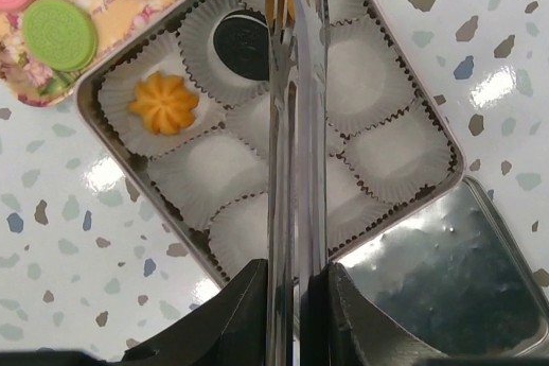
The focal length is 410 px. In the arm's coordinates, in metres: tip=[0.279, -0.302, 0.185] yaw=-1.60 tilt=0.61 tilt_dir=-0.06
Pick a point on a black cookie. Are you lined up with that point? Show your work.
Black cookie: at (237, 44)
Going straight down, the gripper lands at: (296, 269)
Gap right in the image ≈ -0.039 m
Gap up in the image ≈ 0.094 m
Image right, in the arm's axes = (cos(yaw), sin(yaw)) = (cos(-1.60), sin(-1.60)) = (-0.029, -1.000)
Image up, in the arm's axes = (-sin(yaw), cos(yaw)) = (1.000, -0.029)
Move = gap right · image right + gap up · image up = -0.039 · (-0.029, -1.000) + 0.094 · (1.000, -0.029) = (0.095, 0.036) m
Target = tip + move = (0.279, -0.302) + (0.095, 0.036) = (0.374, -0.266) m
Length of the move = √(0.095² + 0.036²) = 0.102 m
Lined up (within 0.02 m)? 0.102 ≥ 0.02, so no
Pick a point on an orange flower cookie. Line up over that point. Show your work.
Orange flower cookie: at (165, 102)
Going straight down, the gripper lands at: (296, 269)
Gap right in the image ≈ -0.090 m
Gap up in the image ≈ 0.058 m
Image right, in the arm's axes = (cos(yaw), sin(yaw)) = (cos(-1.60), sin(-1.60)) = (-0.029, -1.000)
Image up, in the arm's axes = (-sin(yaw), cos(yaw)) = (1.000, -0.029)
Move = gap right · image right + gap up · image up = -0.090 · (-0.029, -1.000) + 0.058 · (1.000, -0.029) = (0.061, 0.088) m
Target = tip + move = (0.279, -0.302) + (0.061, 0.088) = (0.340, -0.214) m
Length of the move = √(0.061² + 0.088²) = 0.107 m
Lined up before the move (within 0.02 m)? 0.107 ≥ 0.02, so no
